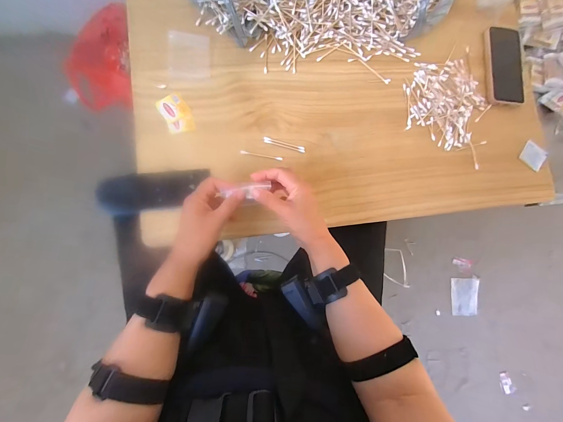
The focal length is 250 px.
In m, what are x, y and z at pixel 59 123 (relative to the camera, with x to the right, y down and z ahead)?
(-0.885, -0.350, 1.000)

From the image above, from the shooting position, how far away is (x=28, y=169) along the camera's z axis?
0.913 metres

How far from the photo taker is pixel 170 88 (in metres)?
0.417

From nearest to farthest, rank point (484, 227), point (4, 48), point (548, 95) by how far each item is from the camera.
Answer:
point (548, 95) → point (4, 48) → point (484, 227)

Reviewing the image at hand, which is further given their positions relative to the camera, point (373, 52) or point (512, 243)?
point (512, 243)

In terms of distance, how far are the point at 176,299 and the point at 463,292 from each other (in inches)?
47.07

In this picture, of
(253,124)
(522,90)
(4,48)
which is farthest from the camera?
(4,48)

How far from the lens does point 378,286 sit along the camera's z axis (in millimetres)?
465

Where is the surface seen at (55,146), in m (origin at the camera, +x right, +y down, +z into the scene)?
(-0.881, -0.252, 0.979)

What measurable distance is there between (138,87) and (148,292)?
327mm

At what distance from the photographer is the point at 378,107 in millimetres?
472

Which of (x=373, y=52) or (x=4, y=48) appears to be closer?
(x=373, y=52)

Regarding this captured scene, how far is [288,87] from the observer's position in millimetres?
450

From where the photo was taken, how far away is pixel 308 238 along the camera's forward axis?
316 millimetres

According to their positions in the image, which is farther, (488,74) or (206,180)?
(488,74)

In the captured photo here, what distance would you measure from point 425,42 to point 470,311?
105.3 centimetres

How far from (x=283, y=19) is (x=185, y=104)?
223 millimetres

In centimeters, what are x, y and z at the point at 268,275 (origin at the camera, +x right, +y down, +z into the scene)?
(-2.6, 12.6, 49.1)

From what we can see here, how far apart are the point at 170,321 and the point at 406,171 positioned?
456mm

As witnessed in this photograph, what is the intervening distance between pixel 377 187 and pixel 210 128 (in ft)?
1.028

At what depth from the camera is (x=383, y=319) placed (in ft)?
0.933

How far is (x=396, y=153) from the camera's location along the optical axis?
1.556ft

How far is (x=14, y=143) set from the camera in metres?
0.860
